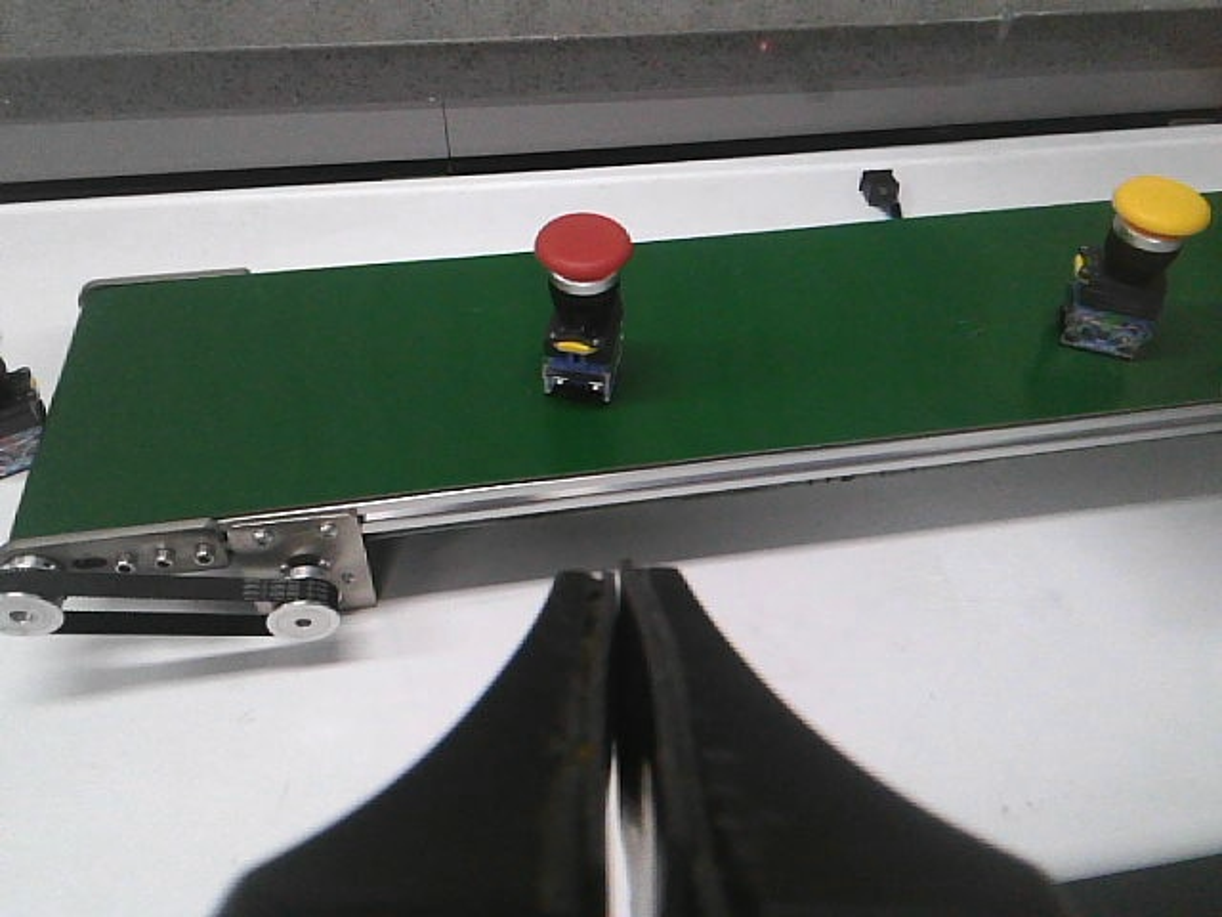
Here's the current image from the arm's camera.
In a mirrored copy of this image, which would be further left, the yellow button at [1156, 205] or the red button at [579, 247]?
the yellow button
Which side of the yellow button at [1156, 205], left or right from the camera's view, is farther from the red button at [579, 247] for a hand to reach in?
right
